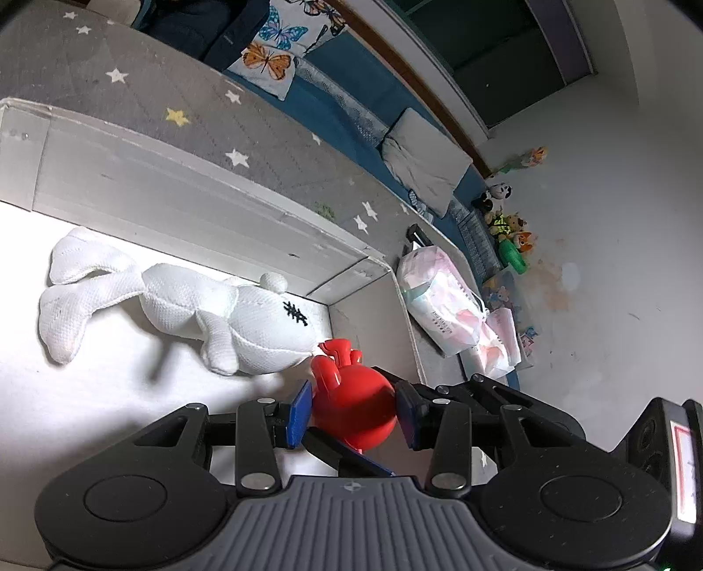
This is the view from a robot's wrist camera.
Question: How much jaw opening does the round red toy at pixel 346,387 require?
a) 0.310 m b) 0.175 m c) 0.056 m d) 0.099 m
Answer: c

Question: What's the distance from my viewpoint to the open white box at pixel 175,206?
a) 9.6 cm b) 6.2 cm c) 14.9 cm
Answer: c

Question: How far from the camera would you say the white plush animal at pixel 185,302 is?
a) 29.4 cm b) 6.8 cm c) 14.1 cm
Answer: c

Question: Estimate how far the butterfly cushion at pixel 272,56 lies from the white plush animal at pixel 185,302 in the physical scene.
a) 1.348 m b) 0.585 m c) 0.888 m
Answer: a

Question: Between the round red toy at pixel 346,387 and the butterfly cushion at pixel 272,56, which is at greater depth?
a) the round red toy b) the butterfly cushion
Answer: b

